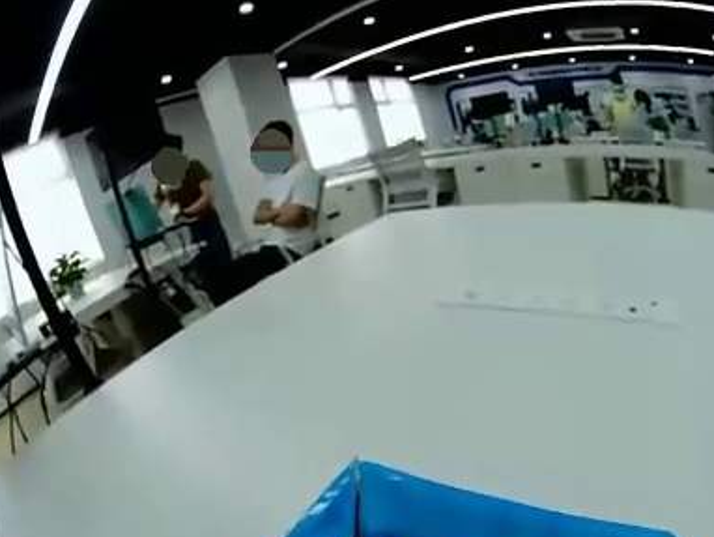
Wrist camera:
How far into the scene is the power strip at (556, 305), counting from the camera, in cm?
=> 40.3 centimetres, roughly.
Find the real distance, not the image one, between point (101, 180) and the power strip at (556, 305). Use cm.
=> Straight line: 202.9 centimetres.
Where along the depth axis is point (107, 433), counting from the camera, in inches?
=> Looks like 15.1 inches.
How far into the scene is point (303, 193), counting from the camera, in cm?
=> 203.7 centimetres or so.
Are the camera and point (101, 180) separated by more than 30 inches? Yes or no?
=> Yes.
